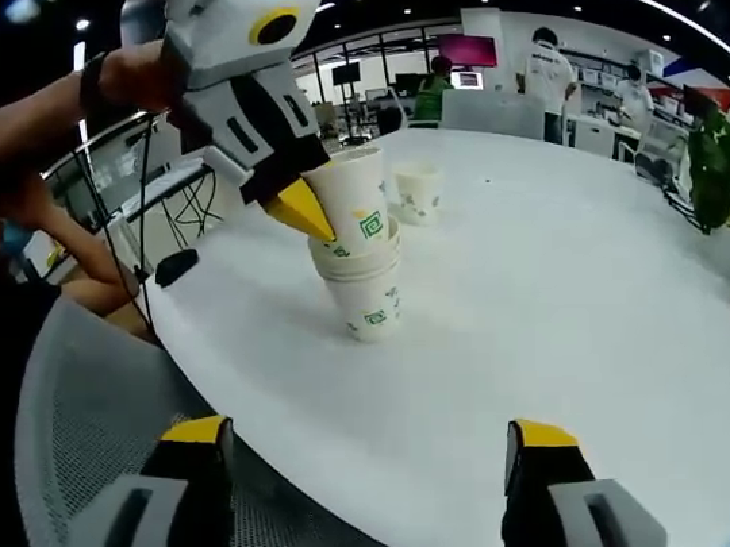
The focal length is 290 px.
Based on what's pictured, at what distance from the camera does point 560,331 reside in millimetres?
232

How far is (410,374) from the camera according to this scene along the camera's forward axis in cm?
23.4

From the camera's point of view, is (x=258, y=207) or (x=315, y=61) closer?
(x=258, y=207)

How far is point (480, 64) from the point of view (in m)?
2.21

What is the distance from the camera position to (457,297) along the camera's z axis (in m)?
0.30

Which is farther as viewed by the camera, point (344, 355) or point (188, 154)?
point (188, 154)

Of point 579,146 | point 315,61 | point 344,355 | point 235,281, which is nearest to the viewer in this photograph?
point 344,355

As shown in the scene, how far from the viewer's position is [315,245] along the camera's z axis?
0.20 m

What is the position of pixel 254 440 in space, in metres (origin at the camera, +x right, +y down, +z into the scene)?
(-0.095, 0.143, 0.200)

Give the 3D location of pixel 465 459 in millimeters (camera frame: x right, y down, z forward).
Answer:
(73, 134, 164)

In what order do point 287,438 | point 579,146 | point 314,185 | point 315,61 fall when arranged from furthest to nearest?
point 315,61
point 579,146
point 287,438
point 314,185

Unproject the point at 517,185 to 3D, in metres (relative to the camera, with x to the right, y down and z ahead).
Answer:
(0.317, -0.187, 0.515)

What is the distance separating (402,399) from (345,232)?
140mm

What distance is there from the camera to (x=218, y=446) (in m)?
0.07

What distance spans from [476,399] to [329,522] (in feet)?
0.49

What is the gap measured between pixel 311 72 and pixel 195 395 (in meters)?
5.86

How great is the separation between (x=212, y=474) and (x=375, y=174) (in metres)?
0.18

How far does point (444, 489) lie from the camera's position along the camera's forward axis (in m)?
0.15

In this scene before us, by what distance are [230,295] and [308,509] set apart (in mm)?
302

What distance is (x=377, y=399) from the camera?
0.22 meters

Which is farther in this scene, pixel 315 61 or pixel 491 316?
pixel 315 61

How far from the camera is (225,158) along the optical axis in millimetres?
134

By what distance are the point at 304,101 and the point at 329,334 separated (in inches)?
8.54
